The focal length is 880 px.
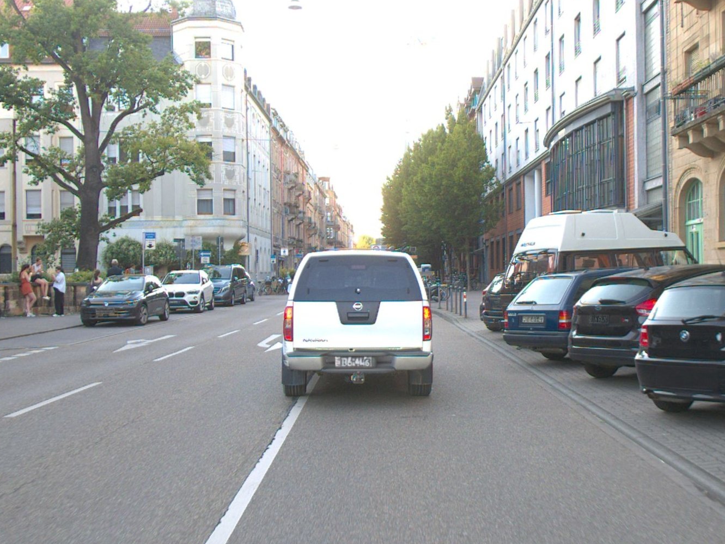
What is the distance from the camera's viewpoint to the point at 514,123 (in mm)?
59952

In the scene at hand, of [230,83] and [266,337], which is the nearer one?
[266,337]

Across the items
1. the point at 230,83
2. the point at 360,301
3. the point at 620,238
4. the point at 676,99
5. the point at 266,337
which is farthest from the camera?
the point at 230,83

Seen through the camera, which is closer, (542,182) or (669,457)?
(669,457)

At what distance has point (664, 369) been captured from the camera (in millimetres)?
8447

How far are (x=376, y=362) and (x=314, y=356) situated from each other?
696 millimetres

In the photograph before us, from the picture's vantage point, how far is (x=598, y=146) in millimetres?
33583

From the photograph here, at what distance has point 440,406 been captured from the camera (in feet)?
33.1

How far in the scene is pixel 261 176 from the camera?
80396 millimetres

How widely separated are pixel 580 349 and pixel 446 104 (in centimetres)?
5583

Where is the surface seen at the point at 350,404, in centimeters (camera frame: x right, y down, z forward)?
(-14, 146, 1019)

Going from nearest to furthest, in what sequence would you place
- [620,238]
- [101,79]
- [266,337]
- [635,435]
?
[635,435] → [620,238] → [266,337] → [101,79]

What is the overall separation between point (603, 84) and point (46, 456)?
3210cm

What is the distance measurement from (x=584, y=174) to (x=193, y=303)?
16.3 m

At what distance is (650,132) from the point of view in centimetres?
3058

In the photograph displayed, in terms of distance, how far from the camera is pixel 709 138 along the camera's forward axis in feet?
70.7

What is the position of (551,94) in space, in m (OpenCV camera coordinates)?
(10.12, -9.08, 46.77)

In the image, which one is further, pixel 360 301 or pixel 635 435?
pixel 360 301

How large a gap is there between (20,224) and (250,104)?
21.0 metres

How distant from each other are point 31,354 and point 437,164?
4143cm

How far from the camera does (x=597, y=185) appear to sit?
3394 cm

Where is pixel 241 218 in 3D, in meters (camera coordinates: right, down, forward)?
(-8.79, -3.72, 64.24)

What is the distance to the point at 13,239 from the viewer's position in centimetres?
6415
